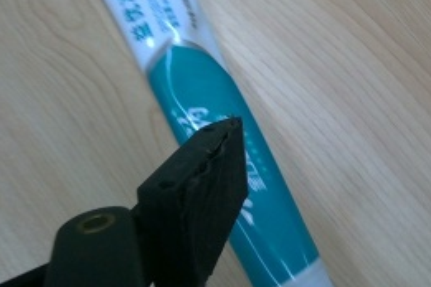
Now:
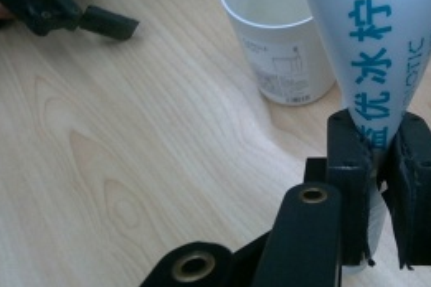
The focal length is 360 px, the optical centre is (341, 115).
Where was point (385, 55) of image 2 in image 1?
moved
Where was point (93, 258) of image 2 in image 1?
[15, 63]
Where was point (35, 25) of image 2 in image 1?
moved
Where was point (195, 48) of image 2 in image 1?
out of view
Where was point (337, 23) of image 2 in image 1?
moved
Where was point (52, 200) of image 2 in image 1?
out of view
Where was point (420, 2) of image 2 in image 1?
moved
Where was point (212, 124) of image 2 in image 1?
out of view
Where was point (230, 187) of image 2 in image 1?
out of view
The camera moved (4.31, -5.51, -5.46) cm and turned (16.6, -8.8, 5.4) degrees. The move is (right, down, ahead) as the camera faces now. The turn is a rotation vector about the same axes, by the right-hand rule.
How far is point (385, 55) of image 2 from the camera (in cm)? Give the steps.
Match in image 1: it moved, so can't triangulate
Depth ≈ 6.9 cm
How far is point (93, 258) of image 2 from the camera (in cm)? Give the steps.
Match in image 1: (15, 63)
Lens distortion: small
With the camera's turn undone = (15, 63) rotated by (-16.6, 8.8, -5.4) degrees = (103, 194)
Parallax in y = 194 - 258 = -64 px
Pixels from centre = 194 - 115 = 79 px
Depth = (focal length × move down - pixels from centre × move ahead) / parallax = (360 × (-5.51) - 79 × (-5.46)) / (-64) = (-1983.6 - (-431.34)) / (-64) = -1552.26 / (-64) = 24.3 cm
